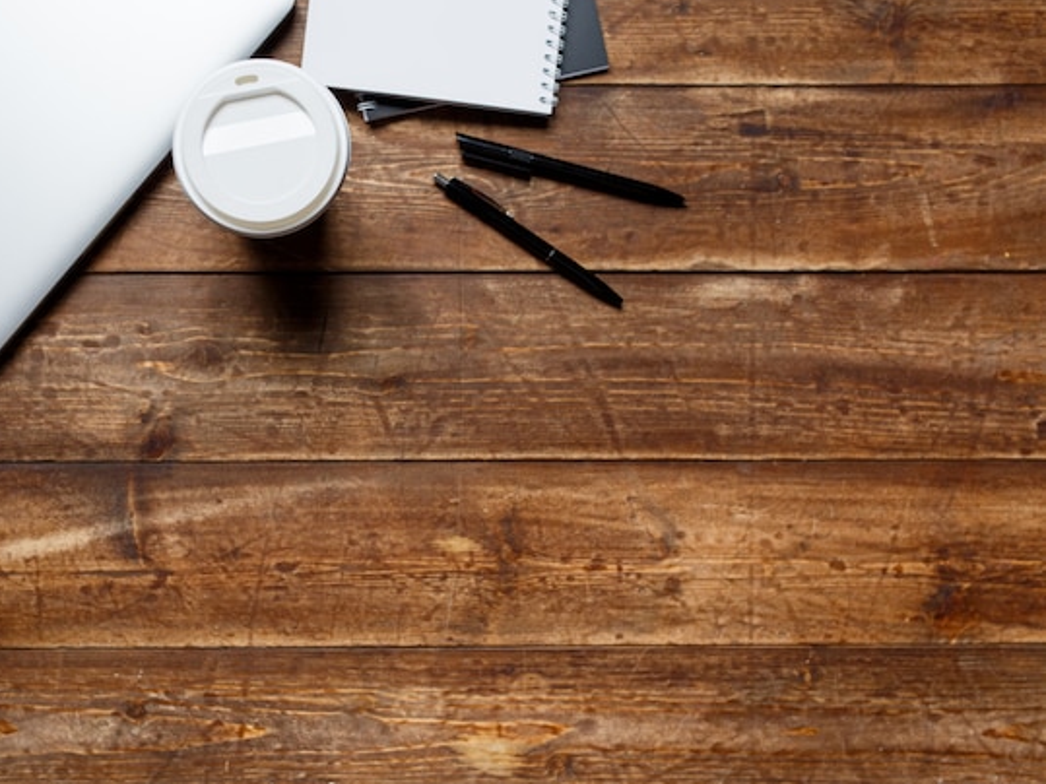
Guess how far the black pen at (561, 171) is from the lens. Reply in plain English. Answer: The black pen at (561, 171) appears at a camera distance of 40.3 inches.
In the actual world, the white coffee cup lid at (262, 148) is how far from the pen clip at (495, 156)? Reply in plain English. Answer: The Euclidean distance from the white coffee cup lid at (262, 148) to the pen clip at (495, 156) measures 5.7 inches.
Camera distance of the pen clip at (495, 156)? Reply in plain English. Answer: The pen clip at (495, 156) sits 40.3 inches from the camera.
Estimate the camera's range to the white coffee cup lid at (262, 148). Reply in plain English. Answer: The white coffee cup lid at (262, 148) sits 37.4 inches from the camera.
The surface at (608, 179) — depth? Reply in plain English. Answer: Measured from the camera, the surface at (608, 179) is 40.3 inches away.
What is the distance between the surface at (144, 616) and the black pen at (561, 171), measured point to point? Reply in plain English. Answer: The 3D distance between the surface at (144, 616) and the black pen at (561, 171) comes to 13.6 inches.
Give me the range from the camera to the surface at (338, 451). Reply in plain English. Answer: The z-distance from the camera to the surface at (338, 451) is 40.3 inches.
